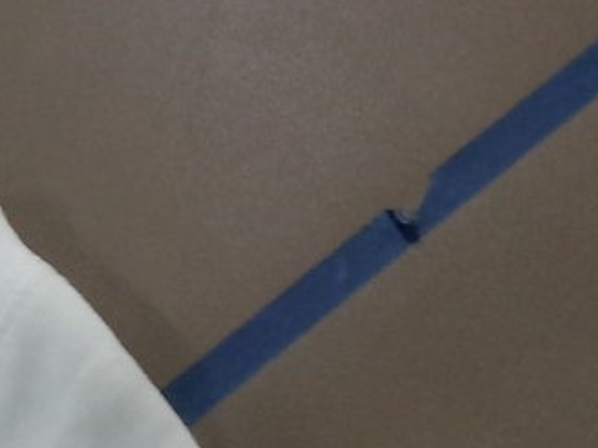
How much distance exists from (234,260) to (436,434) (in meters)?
0.055

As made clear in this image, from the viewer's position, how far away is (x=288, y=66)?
0.195 metres

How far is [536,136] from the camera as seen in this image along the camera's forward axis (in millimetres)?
182

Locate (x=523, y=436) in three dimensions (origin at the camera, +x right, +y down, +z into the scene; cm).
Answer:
(4.2, 3.9, 15.5)

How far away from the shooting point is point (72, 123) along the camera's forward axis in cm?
19.6

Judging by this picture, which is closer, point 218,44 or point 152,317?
point 152,317

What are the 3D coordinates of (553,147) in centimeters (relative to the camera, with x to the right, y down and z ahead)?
(5.2, -1.6, 17.8)

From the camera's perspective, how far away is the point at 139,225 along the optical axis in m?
0.185

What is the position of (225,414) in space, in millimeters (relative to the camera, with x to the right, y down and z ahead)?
(-15, 38, 165)

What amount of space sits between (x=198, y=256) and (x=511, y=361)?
6.7 cm

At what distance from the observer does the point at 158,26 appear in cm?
20.4

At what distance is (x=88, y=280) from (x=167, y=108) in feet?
0.143

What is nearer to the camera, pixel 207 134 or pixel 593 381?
pixel 593 381

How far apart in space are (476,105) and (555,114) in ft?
0.054

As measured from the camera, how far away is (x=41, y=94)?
20.0cm

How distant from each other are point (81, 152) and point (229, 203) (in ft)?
0.124

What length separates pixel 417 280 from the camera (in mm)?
171

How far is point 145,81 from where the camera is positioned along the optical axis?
198mm

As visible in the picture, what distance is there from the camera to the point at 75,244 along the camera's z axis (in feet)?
0.607

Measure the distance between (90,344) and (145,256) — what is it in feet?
0.076
